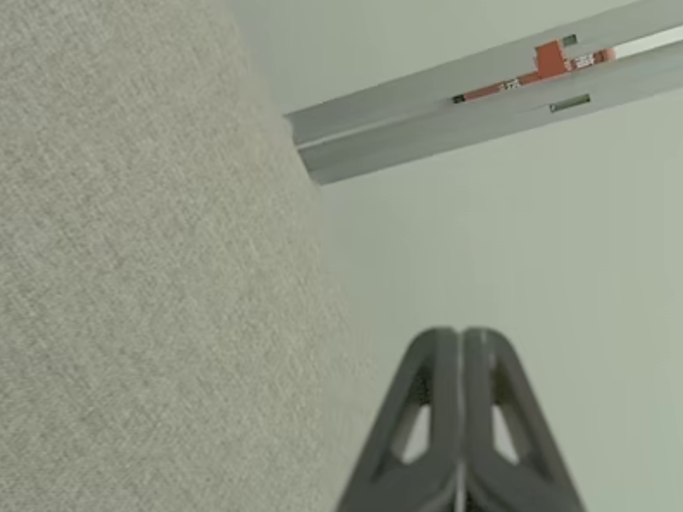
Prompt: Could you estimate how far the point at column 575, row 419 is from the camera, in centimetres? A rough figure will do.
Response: 89 centimetres.

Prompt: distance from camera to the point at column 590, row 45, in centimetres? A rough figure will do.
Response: 70 centimetres.

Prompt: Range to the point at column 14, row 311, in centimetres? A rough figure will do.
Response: 22 centimetres.

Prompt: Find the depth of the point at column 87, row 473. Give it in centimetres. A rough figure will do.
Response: 22 centimetres.

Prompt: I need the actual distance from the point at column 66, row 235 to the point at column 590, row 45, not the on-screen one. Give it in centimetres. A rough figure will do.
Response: 56 centimetres.

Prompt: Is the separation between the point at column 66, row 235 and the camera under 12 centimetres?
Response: No.

